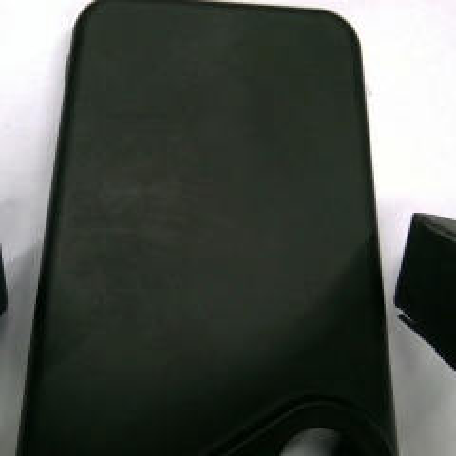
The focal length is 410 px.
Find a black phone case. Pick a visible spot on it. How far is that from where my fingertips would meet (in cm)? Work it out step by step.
Where the fingertips would meet: pixel (211, 235), depth ≈ 11.2 cm
Black phone case: pixel (209, 337), depth ≈ 8.8 cm
Forward = object depth − fingertip depth = 8.8 − 11.2 = -2.4 cm
Right of the fingertips ≈ -0.2 cm
Down from the fingertips ≈ 2.1 cm
Straight-line distance = √(forward² + right² + down²) = √((-2.4)² + (-0.2)² + 2.1²) = 3.2 cm
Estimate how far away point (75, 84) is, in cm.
10.4
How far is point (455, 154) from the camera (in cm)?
11.4
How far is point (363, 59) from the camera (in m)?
0.12
